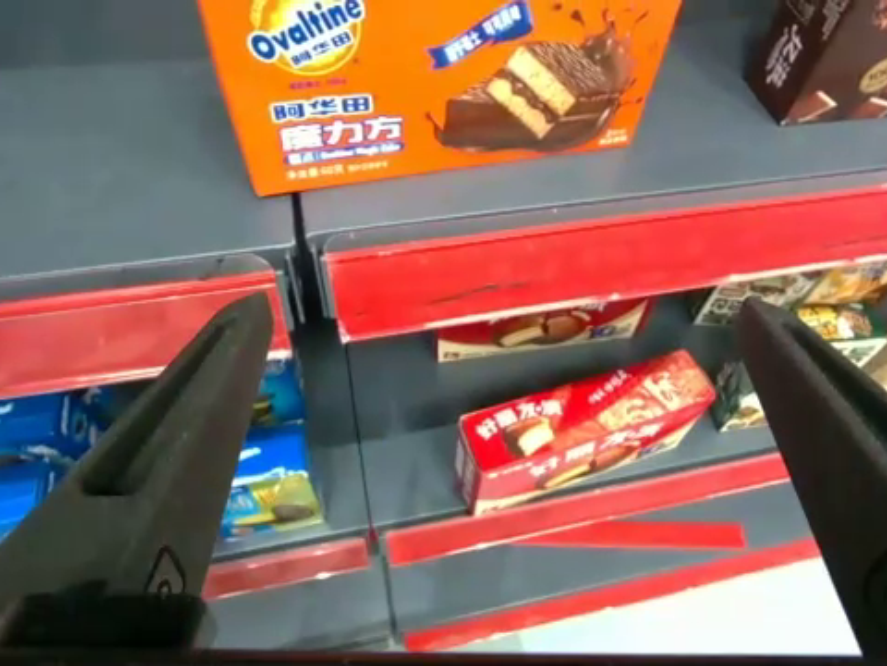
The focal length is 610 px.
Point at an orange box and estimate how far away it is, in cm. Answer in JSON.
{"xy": [429, 84], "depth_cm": 23.3}
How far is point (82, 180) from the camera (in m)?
0.269
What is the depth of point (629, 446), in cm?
59.6
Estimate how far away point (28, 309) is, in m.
0.231
